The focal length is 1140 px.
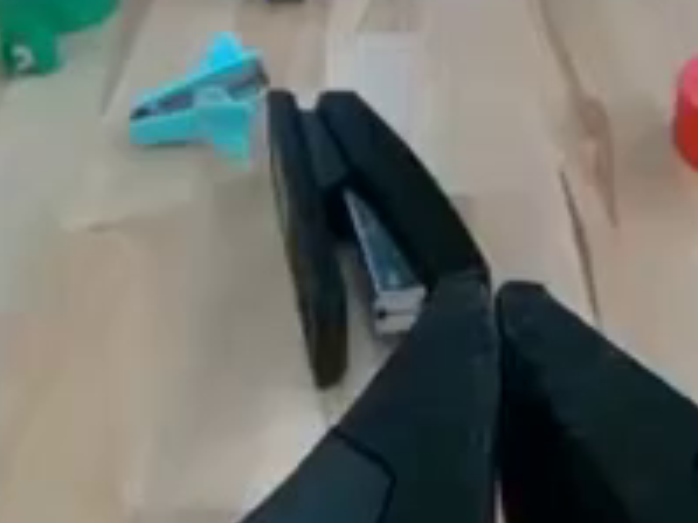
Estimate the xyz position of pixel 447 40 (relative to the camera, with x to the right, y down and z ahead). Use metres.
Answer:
(0.043, -0.097, 0.496)

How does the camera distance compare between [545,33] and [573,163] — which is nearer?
[573,163]

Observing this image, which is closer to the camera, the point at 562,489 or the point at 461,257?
the point at 562,489

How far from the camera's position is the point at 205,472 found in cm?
30.7

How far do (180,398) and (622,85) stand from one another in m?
0.228

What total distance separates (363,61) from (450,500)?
431 millimetres

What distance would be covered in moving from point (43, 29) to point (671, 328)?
12.23 inches

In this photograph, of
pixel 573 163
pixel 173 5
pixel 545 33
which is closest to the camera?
pixel 573 163

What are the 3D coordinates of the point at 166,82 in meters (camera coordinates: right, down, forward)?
(-0.077, -0.076, 0.483)

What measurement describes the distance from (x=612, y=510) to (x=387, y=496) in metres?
0.013

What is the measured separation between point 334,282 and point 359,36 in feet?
0.687

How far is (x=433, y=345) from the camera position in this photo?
9.1cm

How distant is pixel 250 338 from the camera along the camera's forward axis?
34.8 cm

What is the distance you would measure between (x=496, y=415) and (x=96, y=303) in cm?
30.1

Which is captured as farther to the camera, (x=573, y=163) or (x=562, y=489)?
(x=573, y=163)

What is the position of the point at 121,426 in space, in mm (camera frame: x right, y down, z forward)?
(-62, 45, 324)

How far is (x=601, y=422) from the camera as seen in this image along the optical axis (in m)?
0.077

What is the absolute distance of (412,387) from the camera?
0.083 meters

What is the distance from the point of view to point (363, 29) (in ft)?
1.677

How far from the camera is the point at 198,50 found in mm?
505

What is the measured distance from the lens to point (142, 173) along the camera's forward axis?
428 mm

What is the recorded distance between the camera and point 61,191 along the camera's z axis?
1.379 ft

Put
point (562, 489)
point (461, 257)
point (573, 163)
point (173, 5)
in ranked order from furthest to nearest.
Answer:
point (173, 5), point (573, 163), point (461, 257), point (562, 489)
